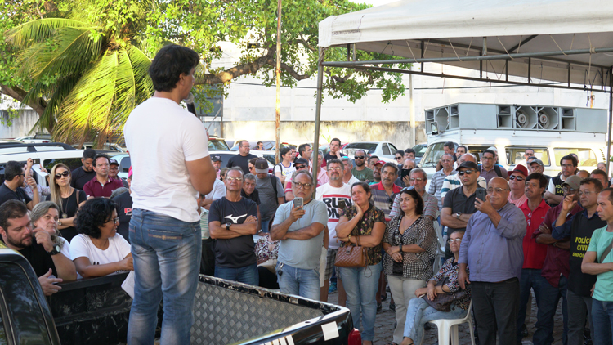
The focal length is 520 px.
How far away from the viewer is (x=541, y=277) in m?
5.70

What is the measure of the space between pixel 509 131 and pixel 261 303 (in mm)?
14011

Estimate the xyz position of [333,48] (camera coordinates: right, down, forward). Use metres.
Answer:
(0.87, -4.07, 17.12)

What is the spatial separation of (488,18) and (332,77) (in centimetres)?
1479

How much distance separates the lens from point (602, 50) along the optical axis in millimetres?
4652

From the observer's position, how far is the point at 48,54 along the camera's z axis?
13.0 meters

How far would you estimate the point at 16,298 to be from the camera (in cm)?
186

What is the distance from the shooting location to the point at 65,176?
22.8ft

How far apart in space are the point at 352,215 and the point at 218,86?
578 inches

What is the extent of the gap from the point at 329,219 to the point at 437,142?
31.3 feet

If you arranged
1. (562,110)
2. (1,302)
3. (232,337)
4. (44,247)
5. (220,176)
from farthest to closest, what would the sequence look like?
(562,110), (220,176), (44,247), (232,337), (1,302)

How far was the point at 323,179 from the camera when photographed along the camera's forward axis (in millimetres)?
8844

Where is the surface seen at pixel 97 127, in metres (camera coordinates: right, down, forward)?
(-4.85, -1.05, 12.08)

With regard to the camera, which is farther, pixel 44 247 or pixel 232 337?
pixel 44 247

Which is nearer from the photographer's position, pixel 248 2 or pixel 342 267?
pixel 342 267

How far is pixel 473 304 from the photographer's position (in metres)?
5.08

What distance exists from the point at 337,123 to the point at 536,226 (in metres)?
30.4

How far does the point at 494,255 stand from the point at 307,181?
6.79 ft

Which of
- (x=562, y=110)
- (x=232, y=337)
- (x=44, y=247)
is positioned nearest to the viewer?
(x=232, y=337)

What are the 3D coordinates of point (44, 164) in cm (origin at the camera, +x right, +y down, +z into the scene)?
(-531, -16, 1055)

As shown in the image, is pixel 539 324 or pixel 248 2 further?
pixel 248 2

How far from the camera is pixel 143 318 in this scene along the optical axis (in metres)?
2.64

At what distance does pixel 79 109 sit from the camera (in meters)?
12.2
